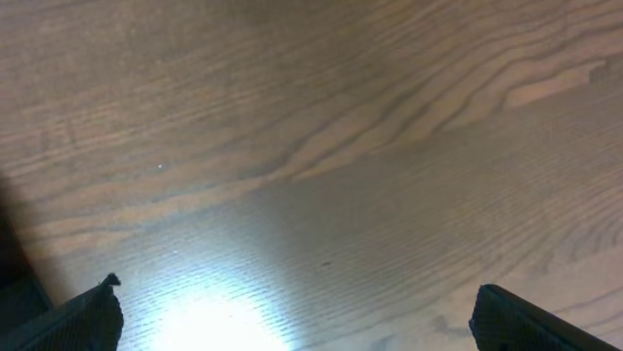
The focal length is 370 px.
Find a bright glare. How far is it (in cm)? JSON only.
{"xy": [220, 349], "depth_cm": 34.9}
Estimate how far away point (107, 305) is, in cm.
8.9
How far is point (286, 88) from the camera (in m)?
0.336
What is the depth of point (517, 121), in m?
0.372
